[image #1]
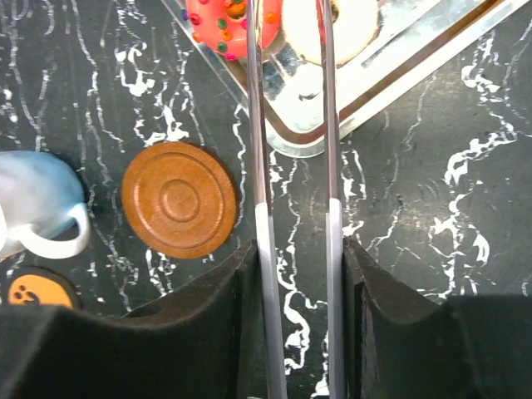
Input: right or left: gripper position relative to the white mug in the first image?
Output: Right
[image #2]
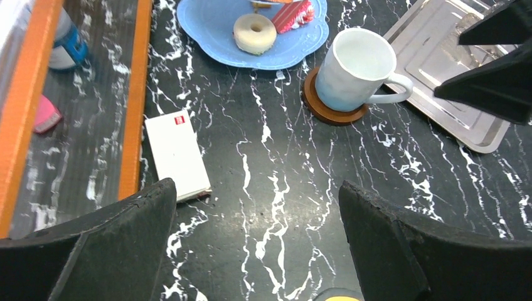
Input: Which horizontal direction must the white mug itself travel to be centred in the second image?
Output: Left
